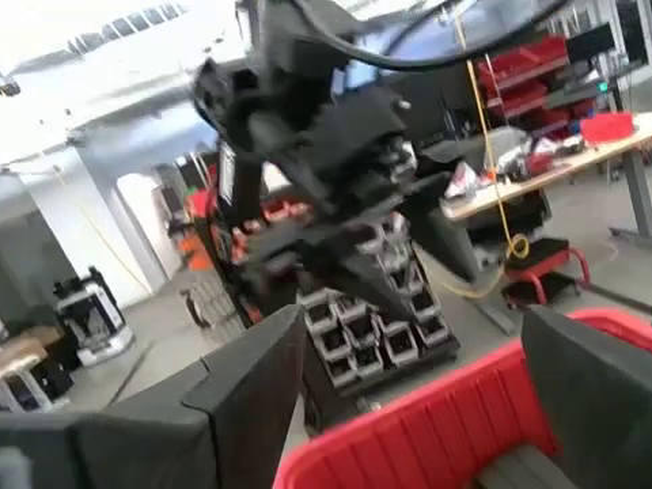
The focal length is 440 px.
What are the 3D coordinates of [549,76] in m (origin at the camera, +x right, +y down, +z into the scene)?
(2.256, -1.696, 4.217)

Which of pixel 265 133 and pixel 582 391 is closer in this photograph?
pixel 582 391

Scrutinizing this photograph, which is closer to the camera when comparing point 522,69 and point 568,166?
point 568,166

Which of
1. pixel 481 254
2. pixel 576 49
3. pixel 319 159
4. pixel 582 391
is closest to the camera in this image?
pixel 582 391

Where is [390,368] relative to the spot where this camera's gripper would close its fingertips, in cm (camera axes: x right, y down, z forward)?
(31.7, 62.5, 214.4)

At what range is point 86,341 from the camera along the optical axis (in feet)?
15.63

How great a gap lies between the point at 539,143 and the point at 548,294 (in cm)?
87.5

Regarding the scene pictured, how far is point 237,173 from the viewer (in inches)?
18.30

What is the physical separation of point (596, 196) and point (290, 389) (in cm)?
418.6

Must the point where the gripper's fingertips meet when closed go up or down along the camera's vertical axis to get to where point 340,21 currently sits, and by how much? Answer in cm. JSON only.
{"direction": "up", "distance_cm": 17.6}

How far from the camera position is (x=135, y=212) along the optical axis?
16.743 feet

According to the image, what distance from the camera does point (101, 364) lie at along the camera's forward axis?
15.330ft

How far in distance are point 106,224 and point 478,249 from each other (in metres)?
4.13

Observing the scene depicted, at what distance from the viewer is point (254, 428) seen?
74 mm

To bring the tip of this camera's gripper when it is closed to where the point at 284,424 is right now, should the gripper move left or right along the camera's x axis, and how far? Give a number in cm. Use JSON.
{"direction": "left", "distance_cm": 3.0}

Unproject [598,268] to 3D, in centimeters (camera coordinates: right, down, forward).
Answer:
(166.4, 14.5, 252.0)

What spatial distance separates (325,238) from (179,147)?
5.02 meters

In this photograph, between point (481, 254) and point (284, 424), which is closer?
point (284, 424)

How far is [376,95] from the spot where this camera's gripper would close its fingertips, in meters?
0.22

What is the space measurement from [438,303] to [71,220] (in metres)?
4.37

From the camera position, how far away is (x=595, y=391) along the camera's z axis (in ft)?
0.23

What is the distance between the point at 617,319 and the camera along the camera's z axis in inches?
18.07

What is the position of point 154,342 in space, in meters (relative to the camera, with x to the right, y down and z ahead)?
(-1.729, 1.001, 4.635)

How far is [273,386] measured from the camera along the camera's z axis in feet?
0.27

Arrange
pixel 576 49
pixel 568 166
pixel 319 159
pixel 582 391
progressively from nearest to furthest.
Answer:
1. pixel 582 391
2. pixel 319 159
3. pixel 568 166
4. pixel 576 49

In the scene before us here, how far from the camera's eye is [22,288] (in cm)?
493.6
